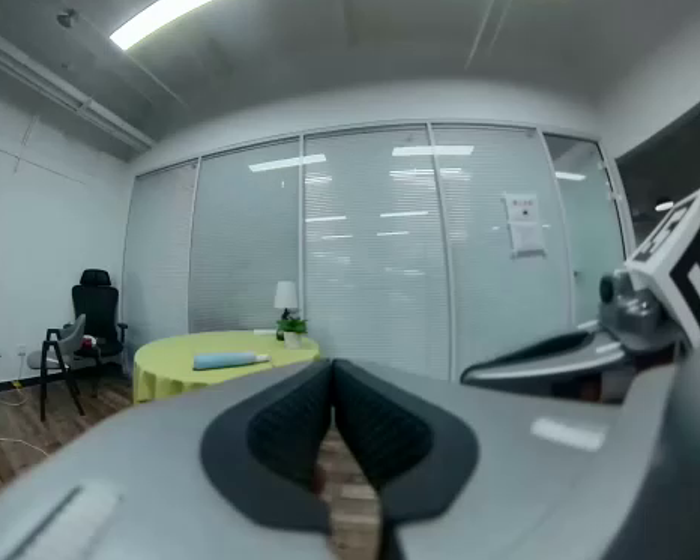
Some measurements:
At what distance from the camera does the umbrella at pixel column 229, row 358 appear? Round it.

About 88cm.

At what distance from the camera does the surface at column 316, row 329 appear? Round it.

About 168cm.

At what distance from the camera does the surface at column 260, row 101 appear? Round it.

About 173cm.

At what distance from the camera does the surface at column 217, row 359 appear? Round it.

About 84cm.

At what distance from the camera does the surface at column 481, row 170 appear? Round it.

About 159cm.

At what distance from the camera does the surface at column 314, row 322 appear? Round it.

About 168cm.

